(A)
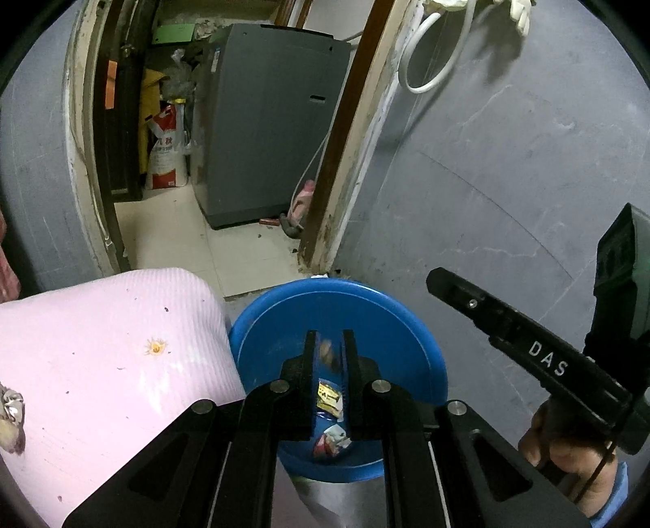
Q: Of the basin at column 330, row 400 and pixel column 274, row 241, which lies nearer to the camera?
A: Pretty sure it's the basin at column 330, row 400.
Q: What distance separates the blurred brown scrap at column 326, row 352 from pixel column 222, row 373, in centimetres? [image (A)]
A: 30.2 centimetres
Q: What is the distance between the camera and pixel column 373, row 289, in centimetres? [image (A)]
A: 36.8 centimetres or so.
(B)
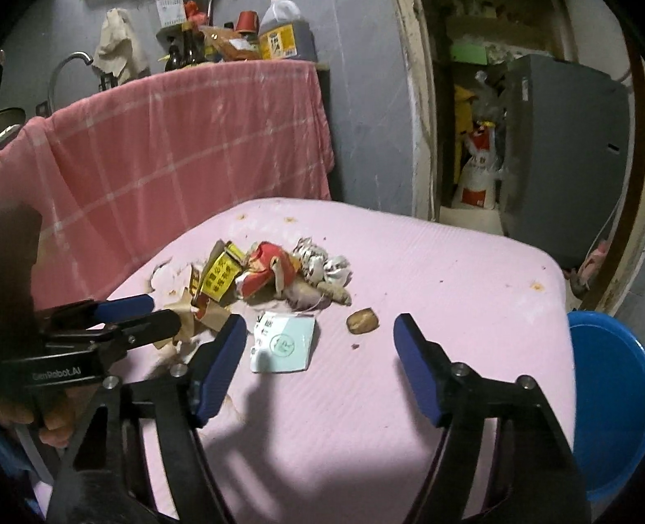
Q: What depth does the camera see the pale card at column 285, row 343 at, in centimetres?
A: It's 14.5 centimetres away.
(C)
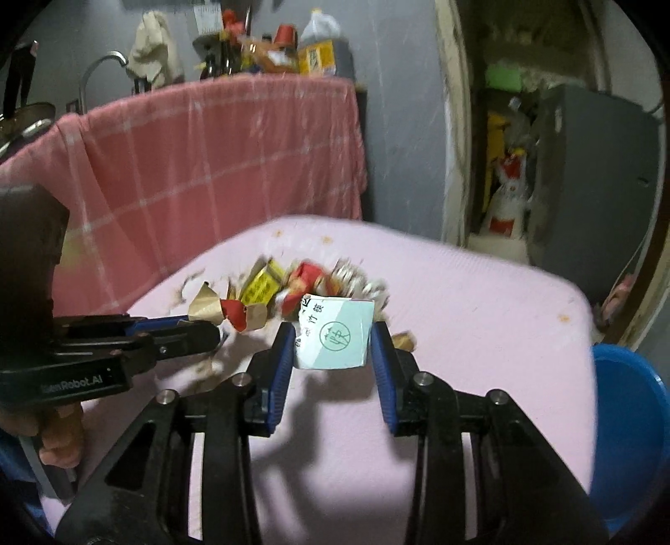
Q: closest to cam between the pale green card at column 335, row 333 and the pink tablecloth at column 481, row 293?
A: The pale green card is in front.
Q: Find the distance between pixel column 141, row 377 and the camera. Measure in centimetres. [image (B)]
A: I'd estimate 13.5 centimetres.
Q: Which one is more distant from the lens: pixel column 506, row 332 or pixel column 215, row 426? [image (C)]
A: I think pixel column 506, row 332.
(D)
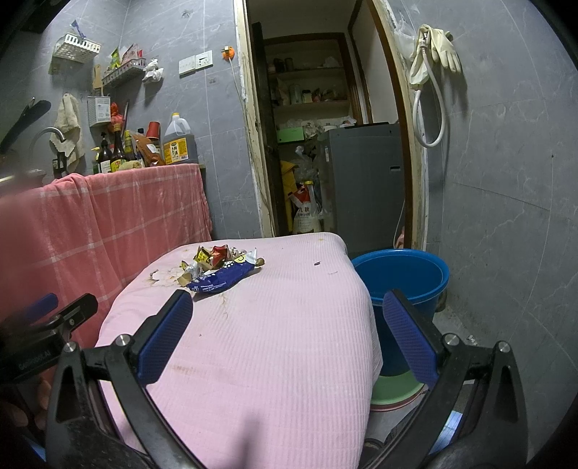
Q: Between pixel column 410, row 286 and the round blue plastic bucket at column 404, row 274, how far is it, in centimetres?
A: The distance is about 4.1 centimetres.
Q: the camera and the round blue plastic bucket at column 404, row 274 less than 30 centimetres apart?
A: No
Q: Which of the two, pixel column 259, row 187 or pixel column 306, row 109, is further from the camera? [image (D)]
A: Pixel column 306, row 109.
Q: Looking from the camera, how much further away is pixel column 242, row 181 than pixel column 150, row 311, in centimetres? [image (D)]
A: About 61.8 centimetres further away.
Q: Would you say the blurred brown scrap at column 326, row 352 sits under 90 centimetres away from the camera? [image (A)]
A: Yes
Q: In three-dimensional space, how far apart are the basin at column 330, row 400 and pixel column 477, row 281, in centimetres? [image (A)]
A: It's about 44.9 centimetres.
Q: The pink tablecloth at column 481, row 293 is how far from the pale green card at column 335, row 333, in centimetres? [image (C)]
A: Looks like 15.7 centimetres.
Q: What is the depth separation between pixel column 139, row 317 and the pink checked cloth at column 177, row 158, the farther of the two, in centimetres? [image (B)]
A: 17.6 centimetres farther.
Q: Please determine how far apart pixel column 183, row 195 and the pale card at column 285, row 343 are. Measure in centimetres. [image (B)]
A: Estimated: 30.3 centimetres.
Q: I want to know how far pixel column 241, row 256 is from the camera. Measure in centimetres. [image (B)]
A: About 19.3 centimetres.
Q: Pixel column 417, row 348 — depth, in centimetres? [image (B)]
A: 8.9 centimetres or so.
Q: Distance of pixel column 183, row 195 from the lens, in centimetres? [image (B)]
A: Its depth is about 33.2 centimetres.
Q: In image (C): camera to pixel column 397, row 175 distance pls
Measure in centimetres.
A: The depth is 63.5 centimetres.
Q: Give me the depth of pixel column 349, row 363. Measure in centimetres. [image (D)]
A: 18.6 centimetres or so.
